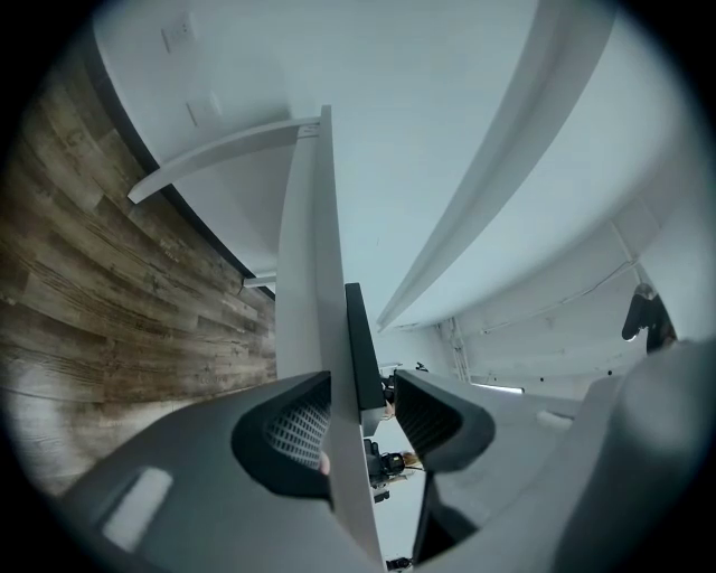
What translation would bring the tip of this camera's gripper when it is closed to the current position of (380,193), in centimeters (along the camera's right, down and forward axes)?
(8.4, -44.9, 54.2)

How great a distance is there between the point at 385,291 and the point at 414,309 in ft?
1.832

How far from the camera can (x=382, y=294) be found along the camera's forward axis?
1.791 m

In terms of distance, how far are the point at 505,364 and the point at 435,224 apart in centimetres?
289.4

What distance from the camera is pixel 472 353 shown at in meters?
2.935

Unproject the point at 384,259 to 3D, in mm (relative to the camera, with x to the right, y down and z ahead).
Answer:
(174, -194, 1145)

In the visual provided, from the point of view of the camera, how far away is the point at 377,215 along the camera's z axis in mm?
767

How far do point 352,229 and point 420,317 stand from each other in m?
2.158

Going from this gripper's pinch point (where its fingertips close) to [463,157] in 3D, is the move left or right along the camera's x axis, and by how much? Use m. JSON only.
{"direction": "right", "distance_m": 0.404}

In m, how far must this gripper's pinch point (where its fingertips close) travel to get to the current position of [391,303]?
2.100

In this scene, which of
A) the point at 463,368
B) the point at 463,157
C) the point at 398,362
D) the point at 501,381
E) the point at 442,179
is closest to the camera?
the point at 463,157

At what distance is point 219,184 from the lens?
0.419 metres

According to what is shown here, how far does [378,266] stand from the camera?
1.232m

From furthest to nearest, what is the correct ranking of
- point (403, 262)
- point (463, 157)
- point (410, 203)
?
point (403, 262)
point (410, 203)
point (463, 157)

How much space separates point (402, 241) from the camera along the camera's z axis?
0.983m

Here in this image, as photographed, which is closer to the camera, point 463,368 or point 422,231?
point 422,231

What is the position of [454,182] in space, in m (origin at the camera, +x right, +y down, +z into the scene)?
(0.425, -0.464, 0.621)

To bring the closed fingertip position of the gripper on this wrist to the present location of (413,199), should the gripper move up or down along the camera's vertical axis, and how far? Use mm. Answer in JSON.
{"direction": "up", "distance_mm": 452}

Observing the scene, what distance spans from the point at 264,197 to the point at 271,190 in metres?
0.044

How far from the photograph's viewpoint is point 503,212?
59.7 centimetres

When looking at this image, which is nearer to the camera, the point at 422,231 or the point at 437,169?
the point at 437,169

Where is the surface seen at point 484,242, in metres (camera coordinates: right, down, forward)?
(0.722, -0.258, 0.822)

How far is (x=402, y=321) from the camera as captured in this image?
8.799 feet

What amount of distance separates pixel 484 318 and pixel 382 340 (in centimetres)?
219.3

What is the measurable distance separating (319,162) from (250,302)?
1.200 meters

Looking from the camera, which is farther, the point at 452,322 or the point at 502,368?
the point at 452,322

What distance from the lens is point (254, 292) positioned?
1.172 m
